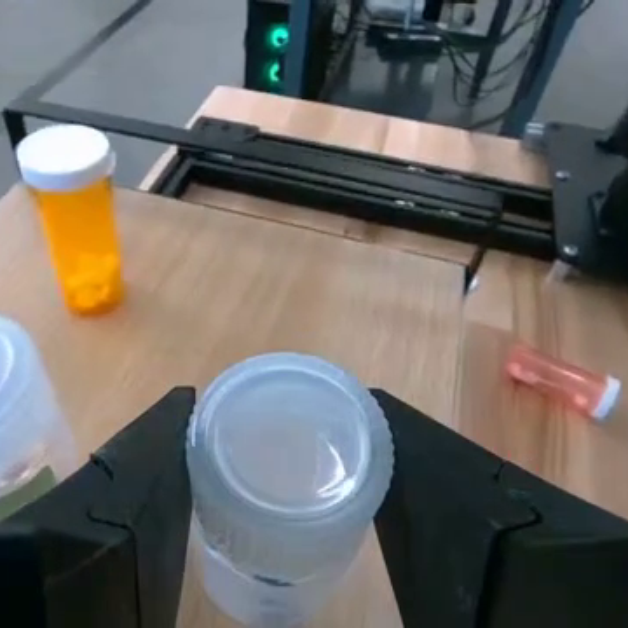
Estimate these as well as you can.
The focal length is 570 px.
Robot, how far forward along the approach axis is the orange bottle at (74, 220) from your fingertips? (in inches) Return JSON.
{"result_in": 3.1}
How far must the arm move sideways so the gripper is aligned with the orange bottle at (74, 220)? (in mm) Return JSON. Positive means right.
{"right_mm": -60}
